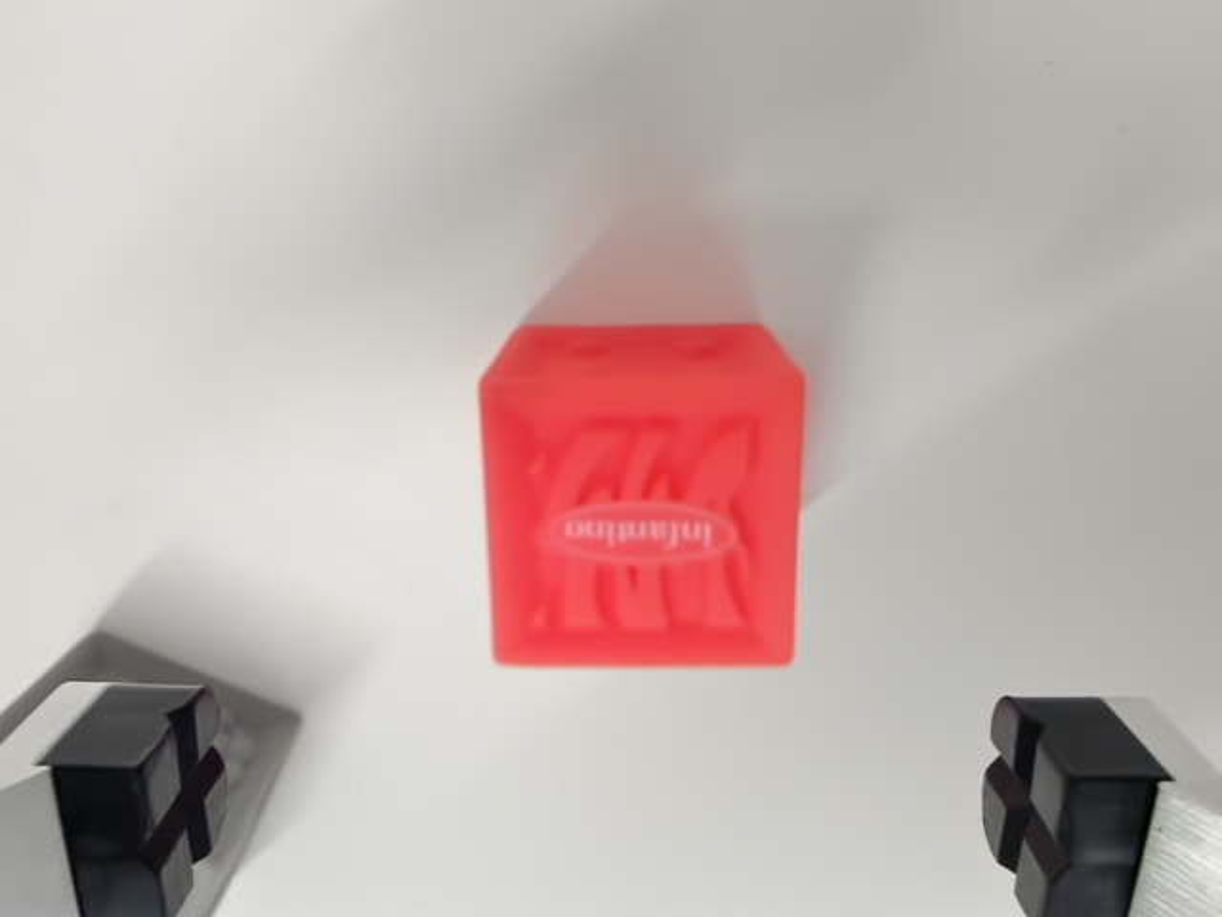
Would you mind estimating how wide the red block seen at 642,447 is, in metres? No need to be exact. 0.05 m
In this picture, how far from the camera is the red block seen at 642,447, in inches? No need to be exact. 6 in
